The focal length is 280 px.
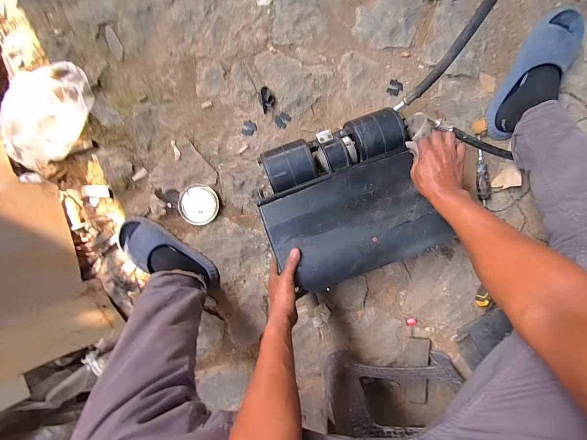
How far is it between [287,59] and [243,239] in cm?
48.3

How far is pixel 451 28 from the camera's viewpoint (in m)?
0.678

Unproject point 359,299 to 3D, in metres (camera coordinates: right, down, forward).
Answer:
(0.172, 0.205, 0.737)

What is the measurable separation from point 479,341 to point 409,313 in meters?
0.161

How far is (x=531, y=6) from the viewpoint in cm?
67.1

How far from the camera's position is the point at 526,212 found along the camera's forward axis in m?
0.708

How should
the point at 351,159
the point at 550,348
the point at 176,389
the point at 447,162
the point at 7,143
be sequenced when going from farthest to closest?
the point at 7,143, the point at 351,159, the point at 447,162, the point at 176,389, the point at 550,348

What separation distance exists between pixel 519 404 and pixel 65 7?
49.54 inches

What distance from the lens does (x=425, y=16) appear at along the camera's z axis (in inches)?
27.17

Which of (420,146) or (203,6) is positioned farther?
(203,6)

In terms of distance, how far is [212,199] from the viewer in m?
0.750

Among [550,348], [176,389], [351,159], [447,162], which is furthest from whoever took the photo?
[351,159]

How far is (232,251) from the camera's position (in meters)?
0.735

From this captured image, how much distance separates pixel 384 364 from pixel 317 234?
0.421m

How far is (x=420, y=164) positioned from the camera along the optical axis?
51.0 cm

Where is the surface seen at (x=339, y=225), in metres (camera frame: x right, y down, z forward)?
(0.092, 0.010, 0.564)

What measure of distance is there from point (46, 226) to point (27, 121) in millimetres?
260

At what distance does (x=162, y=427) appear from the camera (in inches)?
13.93

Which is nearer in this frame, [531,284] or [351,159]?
[531,284]

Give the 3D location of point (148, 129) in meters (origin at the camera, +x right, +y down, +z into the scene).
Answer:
(-0.382, -0.242, 0.755)

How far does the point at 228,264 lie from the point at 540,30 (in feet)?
3.002

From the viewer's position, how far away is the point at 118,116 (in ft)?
2.484
